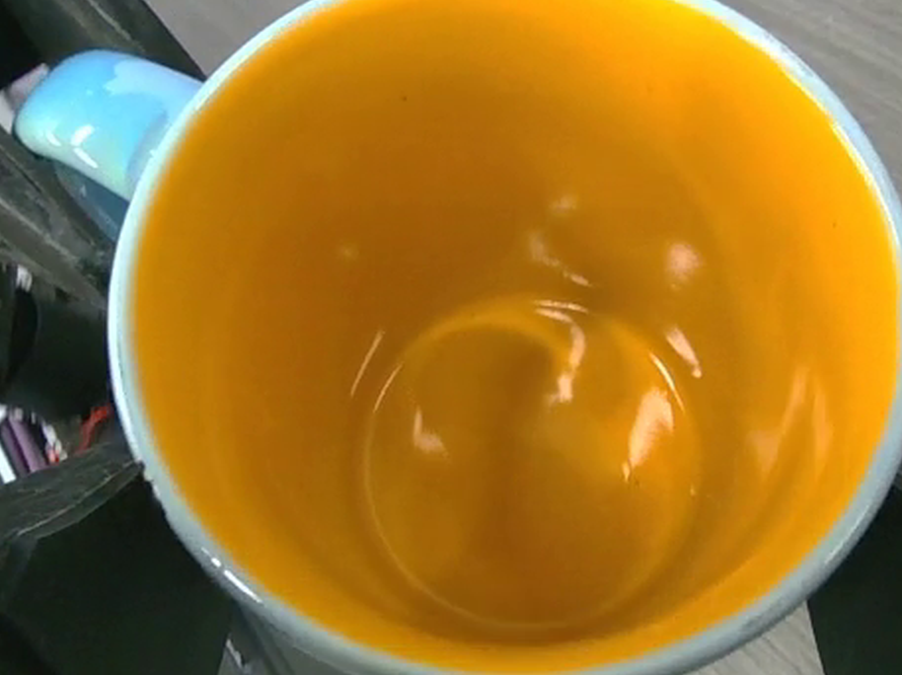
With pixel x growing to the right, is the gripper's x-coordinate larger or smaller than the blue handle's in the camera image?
larger
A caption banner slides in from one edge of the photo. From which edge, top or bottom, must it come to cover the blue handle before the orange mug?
top
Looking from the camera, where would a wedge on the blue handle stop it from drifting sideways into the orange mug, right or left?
right
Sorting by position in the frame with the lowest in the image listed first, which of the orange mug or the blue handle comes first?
the orange mug
